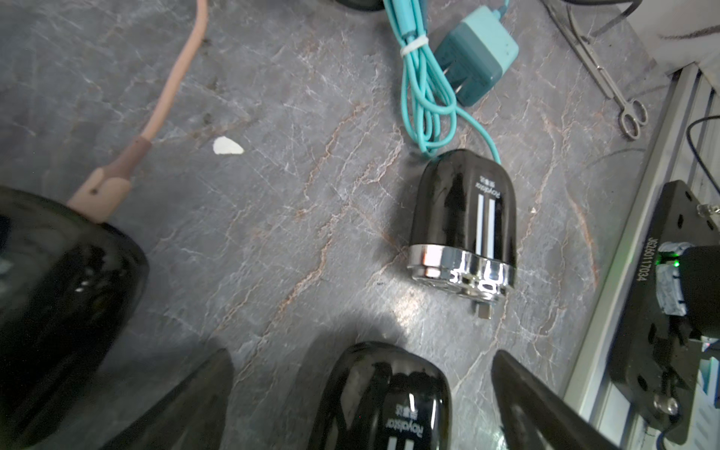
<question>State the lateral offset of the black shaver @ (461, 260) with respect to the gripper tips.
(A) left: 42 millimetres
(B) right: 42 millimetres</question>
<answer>(B) right: 42 millimetres</answer>
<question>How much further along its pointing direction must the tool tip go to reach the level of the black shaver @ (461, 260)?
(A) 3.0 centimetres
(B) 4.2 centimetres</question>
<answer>(A) 3.0 centimetres</answer>
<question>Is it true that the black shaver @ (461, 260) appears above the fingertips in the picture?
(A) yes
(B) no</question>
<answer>(A) yes</answer>
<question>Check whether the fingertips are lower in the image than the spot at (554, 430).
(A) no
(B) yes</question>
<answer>(A) no</answer>
